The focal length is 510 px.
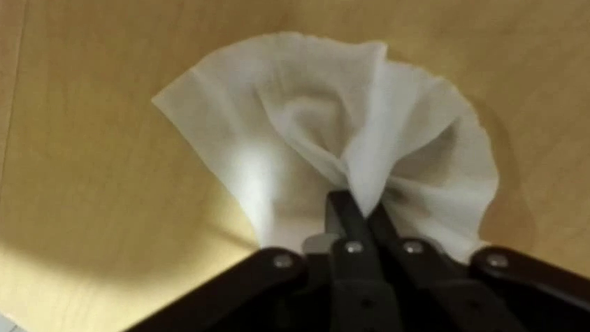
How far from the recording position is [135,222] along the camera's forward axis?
0.724 feet

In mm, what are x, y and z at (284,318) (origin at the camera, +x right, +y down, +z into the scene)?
(-3, 36, 120)

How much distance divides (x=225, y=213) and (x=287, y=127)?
55mm

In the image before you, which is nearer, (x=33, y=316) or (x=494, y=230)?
(x=494, y=230)

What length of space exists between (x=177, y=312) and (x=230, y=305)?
1.1 centimetres

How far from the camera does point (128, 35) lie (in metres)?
0.168

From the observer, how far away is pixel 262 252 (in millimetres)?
122

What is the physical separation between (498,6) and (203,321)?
3.92 inches

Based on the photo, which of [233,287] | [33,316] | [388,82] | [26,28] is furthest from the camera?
[33,316]

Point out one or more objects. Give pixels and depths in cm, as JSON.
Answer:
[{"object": "white cloth", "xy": [328, 129], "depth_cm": 15.7}]

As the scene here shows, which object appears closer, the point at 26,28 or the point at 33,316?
the point at 26,28

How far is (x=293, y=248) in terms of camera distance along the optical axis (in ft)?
0.592

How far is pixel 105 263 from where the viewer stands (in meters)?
0.246

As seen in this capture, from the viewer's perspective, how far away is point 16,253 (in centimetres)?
27.0

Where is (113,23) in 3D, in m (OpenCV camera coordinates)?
(-0.060, -0.047, 0.167)

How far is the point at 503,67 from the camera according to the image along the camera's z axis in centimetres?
13.4

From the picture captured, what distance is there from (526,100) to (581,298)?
0.052m

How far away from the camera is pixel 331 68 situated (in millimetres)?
149
